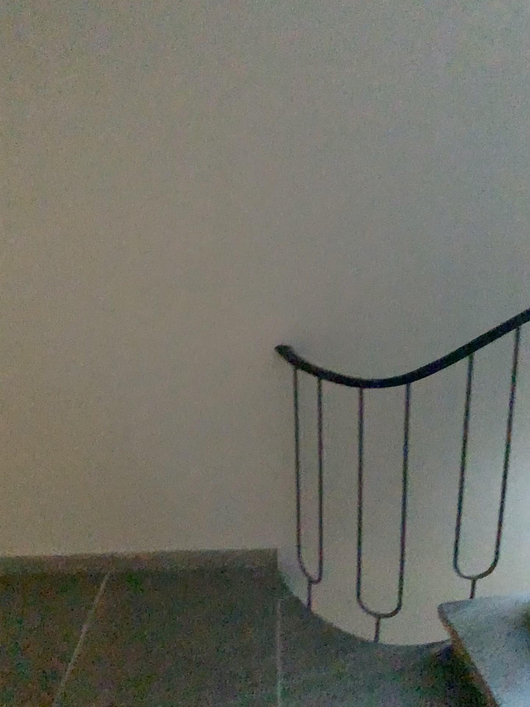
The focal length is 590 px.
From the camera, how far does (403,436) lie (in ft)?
7.21

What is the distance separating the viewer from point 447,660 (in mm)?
1876

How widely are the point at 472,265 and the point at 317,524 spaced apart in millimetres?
1128

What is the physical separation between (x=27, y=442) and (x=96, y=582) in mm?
601

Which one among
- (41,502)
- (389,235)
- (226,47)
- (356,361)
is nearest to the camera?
(226,47)

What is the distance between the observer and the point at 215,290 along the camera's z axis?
6.70ft

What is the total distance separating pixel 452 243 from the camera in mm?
1987

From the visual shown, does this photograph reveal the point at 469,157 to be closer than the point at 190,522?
Yes

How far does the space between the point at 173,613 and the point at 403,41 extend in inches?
81.0

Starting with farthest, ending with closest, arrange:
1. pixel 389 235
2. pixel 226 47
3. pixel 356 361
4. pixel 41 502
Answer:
pixel 41 502 > pixel 356 361 > pixel 389 235 > pixel 226 47

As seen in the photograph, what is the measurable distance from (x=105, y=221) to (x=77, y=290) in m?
0.26

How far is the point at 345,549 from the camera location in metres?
2.35

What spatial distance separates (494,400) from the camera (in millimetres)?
2129

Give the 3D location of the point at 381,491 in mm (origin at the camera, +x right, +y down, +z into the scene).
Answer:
(455, 567, 2283)

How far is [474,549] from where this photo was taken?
90.7 inches

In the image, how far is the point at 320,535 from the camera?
2291 mm

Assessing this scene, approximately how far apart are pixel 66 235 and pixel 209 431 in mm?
861

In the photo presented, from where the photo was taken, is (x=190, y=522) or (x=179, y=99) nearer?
(x=179, y=99)

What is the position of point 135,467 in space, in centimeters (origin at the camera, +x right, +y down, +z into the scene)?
(-49, 46, 224)

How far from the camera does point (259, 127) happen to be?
6.18 ft

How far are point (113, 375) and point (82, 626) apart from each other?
884 millimetres

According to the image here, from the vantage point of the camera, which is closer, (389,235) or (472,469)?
(389,235)

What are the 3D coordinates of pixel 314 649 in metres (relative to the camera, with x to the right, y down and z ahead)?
(0.17, 0.99, 1.92)
